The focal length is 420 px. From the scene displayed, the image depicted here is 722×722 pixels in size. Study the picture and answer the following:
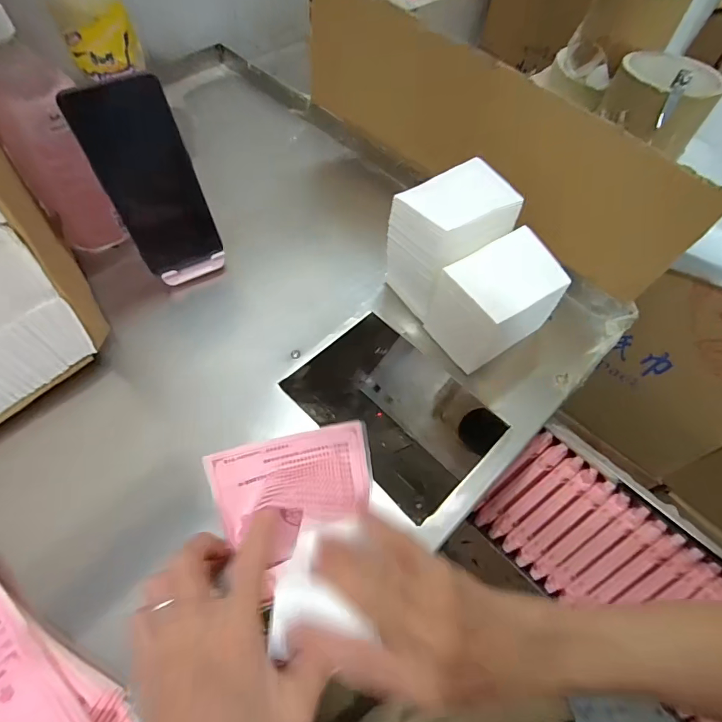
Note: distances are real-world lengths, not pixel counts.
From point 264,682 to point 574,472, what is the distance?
309mm

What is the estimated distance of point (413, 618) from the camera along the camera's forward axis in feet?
0.79

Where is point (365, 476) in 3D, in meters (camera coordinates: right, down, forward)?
(0.003, 0.088, 0.321)

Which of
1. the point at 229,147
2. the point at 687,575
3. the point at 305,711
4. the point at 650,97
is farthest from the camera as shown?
the point at 229,147

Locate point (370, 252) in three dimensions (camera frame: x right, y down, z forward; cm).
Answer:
(1.0, -12.2, 47.4)

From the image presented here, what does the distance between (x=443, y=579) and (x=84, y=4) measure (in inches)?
21.60

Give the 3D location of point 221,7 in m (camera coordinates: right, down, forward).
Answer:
(-0.208, -0.526, 0.627)

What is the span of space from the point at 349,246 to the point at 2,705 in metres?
0.45

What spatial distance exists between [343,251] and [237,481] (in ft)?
0.93

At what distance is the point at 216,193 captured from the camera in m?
0.49

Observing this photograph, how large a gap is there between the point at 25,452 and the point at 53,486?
51 mm

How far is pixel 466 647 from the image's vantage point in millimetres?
233

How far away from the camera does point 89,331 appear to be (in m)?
0.36

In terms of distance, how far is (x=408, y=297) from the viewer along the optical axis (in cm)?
42.6

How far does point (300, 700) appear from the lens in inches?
9.26

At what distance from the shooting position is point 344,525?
30.3cm

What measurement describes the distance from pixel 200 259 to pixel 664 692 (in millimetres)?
503

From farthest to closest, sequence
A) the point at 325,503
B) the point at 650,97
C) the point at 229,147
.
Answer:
the point at 229,147
the point at 650,97
the point at 325,503

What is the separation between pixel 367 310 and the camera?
0.44m

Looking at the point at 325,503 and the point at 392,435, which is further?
the point at 392,435

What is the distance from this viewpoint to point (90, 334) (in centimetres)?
36.4

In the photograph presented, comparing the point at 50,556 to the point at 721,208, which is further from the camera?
the point at 50,556

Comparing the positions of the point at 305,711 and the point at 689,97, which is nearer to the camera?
the point at 305,711
